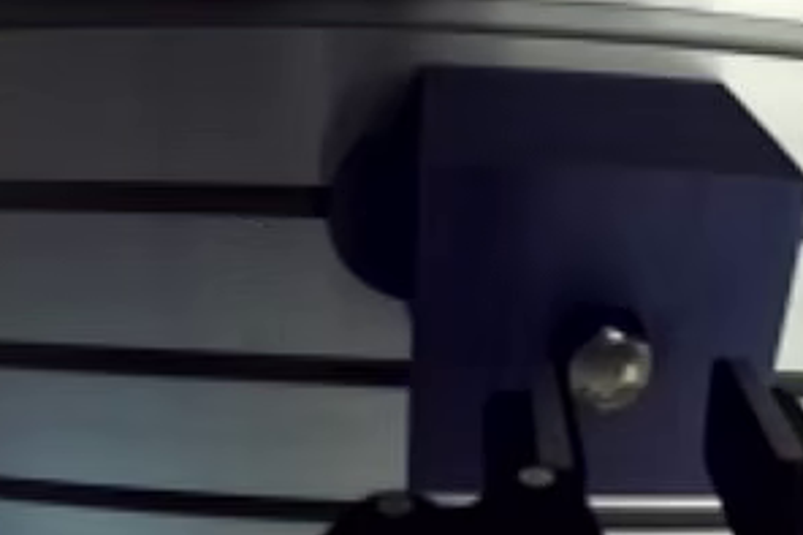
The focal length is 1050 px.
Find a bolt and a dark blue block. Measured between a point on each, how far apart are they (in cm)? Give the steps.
Bolt: pixel (614, 359), depth ≈ 19.6 cm
Dark blue block: pixel (614, 188), depth ≈ 18.9 cm
Difference across the image ≈ 3.2 cm
Depth difference = 19.6 - 18.9 = 0.7 cm
Distance = √(difference across the image² + depth difference²) = √(3.2² + 0.7²) = 3.3 cm
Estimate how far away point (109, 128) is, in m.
0.254
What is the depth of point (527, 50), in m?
0.247
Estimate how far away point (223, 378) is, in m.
0.289
